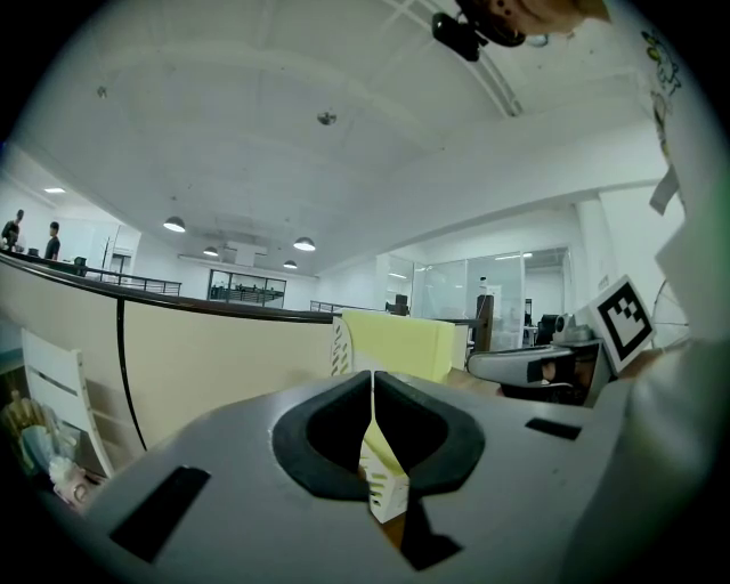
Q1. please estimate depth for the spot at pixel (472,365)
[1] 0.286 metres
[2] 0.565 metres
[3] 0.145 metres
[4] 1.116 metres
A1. 3

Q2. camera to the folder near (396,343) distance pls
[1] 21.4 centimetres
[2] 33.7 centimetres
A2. 1

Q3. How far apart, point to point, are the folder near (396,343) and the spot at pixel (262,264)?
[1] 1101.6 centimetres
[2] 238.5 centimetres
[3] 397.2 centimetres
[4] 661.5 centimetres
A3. 4

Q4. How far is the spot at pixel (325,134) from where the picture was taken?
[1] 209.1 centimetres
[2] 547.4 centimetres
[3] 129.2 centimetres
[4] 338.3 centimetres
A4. 1

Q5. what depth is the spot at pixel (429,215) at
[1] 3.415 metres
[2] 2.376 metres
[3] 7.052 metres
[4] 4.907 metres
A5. 2

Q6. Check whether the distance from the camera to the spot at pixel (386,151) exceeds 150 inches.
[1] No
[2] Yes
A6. 1

